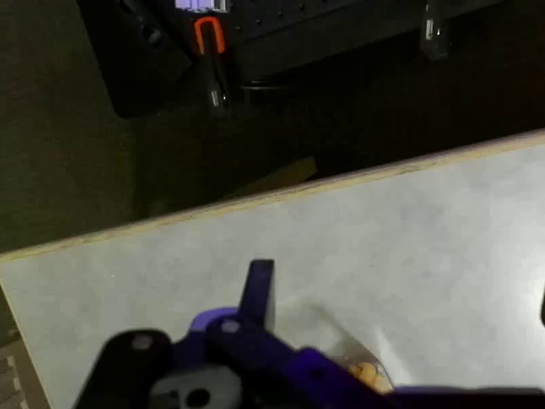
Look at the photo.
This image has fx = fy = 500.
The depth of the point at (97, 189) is 1.636 m.
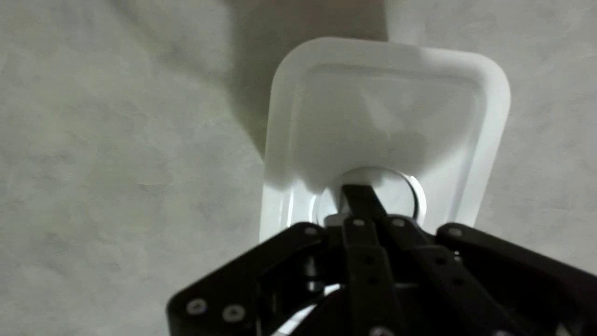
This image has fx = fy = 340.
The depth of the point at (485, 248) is 0.110 m.
